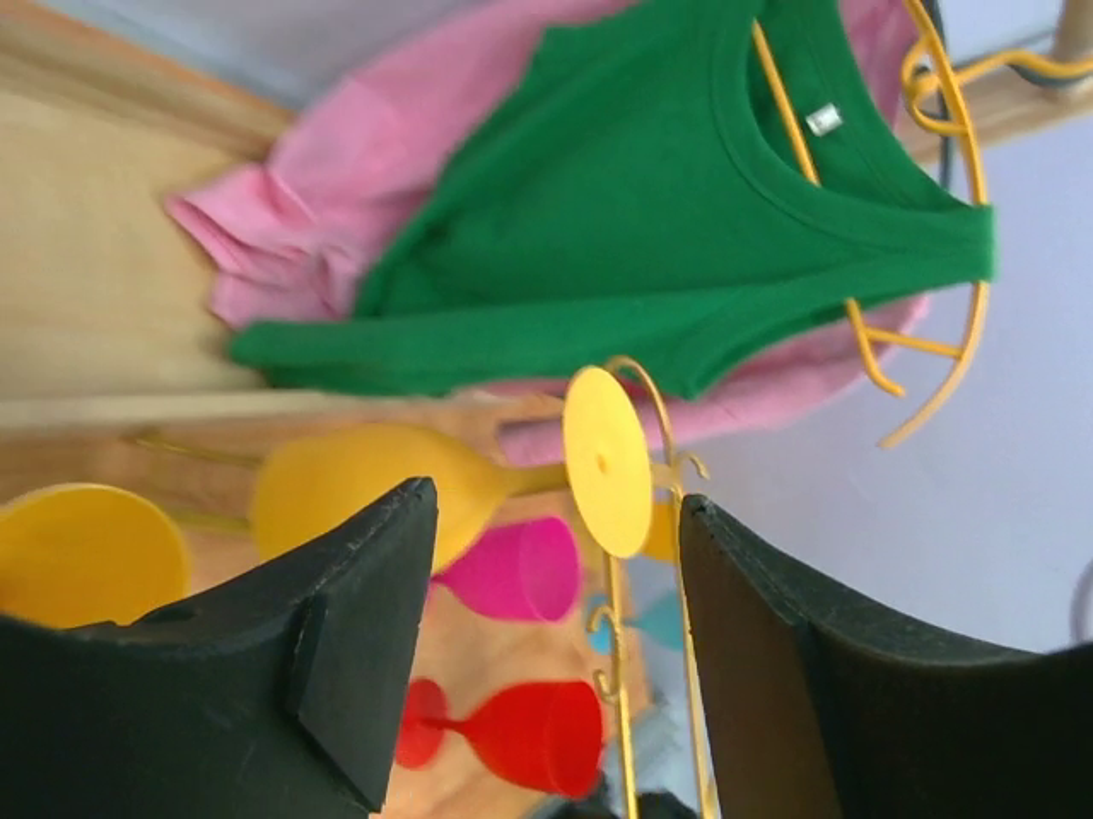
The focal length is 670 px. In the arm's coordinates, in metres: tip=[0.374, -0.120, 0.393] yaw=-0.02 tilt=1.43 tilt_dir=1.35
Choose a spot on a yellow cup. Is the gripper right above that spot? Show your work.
Yellow cup: at (93, 553)
Going straight down, the gripper lands at: (69, 604)
Error right in the image ≈ -0.003 m
Error up in the image ≈ 0.021 m
Image right, in the arm's axes = (cos(yaw), sin(yaw)) = (cos(-0.02), sin(-0.02)) = (1.000, -0.020)
Image up, in the arm's axes = (-sin(yaw), cos(yaw)) = (0.020, 1.000)
Move = error right * image right + error up * image up = -0.003 * (1.000, -0.020) + 0.021 * (0.020, 1.000) = (-0.003, 0.021) m
Target = tip + move = (0.374, -0.120) + (-0.003, 0.021) = (0.371, -0.099) m
Distance to move = sqrt((-0.003)^2 + 0.021^2) = 0.021 m
Lined up (within 0.02 m)? 0.021 >= 0.02, so no
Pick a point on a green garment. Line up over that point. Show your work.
Green garment: at (627, 212)
Going straight down, the gripper lands at: (69, 604)
Error right in the image ≈ 0.200 m
Error up in the image ≈ 0.287 m
Image right, in the arm's axes = (cos(yaw), sin(yaw)) = (cos(-0.02), sin(-0.02)) = (1.000, -0.020)
Image up, in the arm's axes = (-sin(yaw), cos(yaw)) = (0.020, 1.000)
Move = error right * image right + error up * image up = 0.200 * (1.000, -0.020) + 0.287 * (0.020, 1.000) = (0.206, 0.283) m
Target = tip + move = (0.374, -0.120) + (0.206, 0.283) = (0.580, 0.163) m
Distance to move = sqrt(0.206^2 + 0.283^2) = 0.350 m
Lined up before moving (within 0.02 m)? 0.350 >= 0.02, so no
